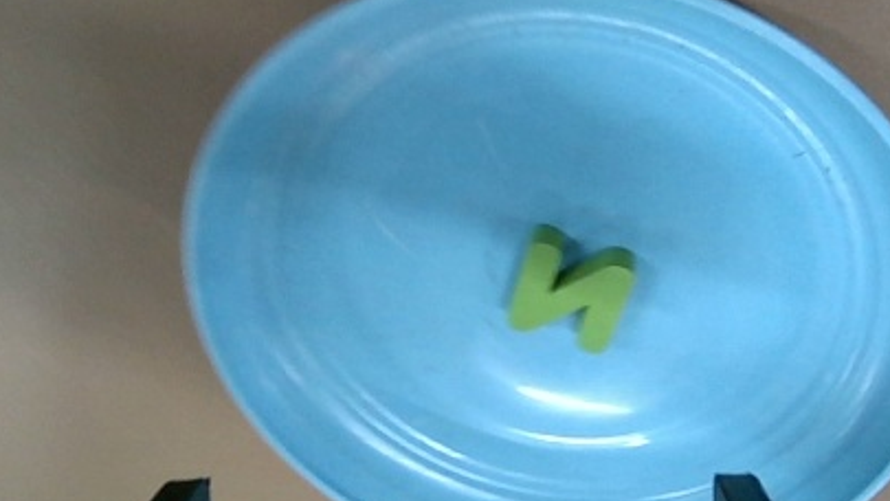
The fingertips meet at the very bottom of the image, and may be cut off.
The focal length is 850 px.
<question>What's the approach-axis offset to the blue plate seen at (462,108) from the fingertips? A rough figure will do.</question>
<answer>2 inches.</answer>
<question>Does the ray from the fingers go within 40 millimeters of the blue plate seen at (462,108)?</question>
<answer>No.</answer>
